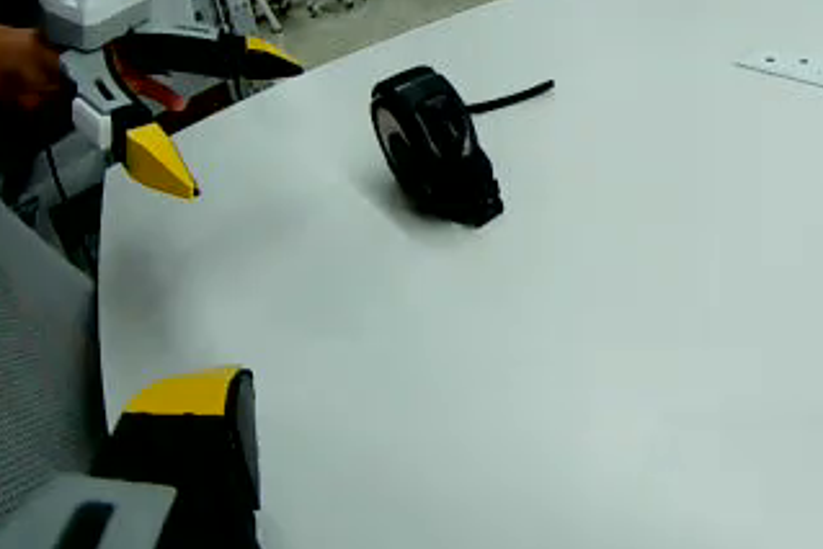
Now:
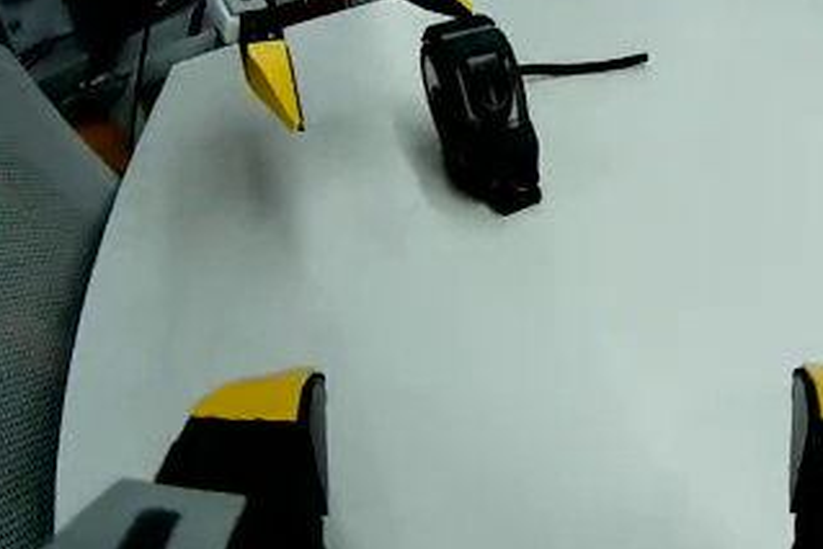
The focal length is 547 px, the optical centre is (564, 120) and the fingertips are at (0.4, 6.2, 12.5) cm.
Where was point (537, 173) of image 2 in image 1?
[498, 189]
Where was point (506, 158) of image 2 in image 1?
[469, 180]
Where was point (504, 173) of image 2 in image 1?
[470, 193]
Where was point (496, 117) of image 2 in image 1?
[455, 147]
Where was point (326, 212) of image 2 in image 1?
[310, 258]
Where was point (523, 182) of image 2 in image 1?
[489, 195]
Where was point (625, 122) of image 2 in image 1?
[551, 140]
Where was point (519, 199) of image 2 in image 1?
[487, 212]
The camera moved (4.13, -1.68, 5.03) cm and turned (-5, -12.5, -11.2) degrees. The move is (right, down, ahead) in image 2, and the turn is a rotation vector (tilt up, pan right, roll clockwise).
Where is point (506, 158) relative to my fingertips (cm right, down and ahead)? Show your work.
Match in image 1: (469, 180)
Lens distortion: small
Without the rotation = (469, 180) rotated by (5, 12.5, 11.2) degrees = (584, 124)
Shift in x = 584 − 506 = 78 px
Pixels from centre = 584 − 564 = 20 px
Depth = (focal length × move right − pixels from centre × move ahead) ÷ shift = (547 × 4.13 − 20 × 5.03) ÷ 78 = (2259.11 − 100.6) ÷ 78 = 2158.51 ÷ 78 = 27.7 cm
Right of the camera = (x − centre x) × depth ÷ focal length = (506 − 564) × 27.7 ÷ 547 = -2.9 cm
Down from the camera = (y − centre y) × depth ÷ focal length = (158 − 120) × 27.7 ÷ 547 = 1.9 cm
Offset = (right, down, depth) − fingertips = (-2.9, 1.9, 27.7) − (0.4, 6.2, 12.5) = (-3.3, -4.3, 15.2) cm
If I closed now, would that point be between the fingertips? no
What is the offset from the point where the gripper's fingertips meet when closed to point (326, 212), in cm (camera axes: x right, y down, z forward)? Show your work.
Match in image 1: (310, 258)
Lens distortion: too large to triangulate
Depth by eye ≈ 29.3 cm
Right of the camera ≈ -13.8 cm
Down from the camera ≈ 5.4 cm
Offset = (right, down, depth) − fingertips = (-13.8, 5.4, 29.3) − (0.4, 6.2, 12.5) = (-14.2, -0.8, 16.8) cm
If I closed now, would that point be between the fingertips? no
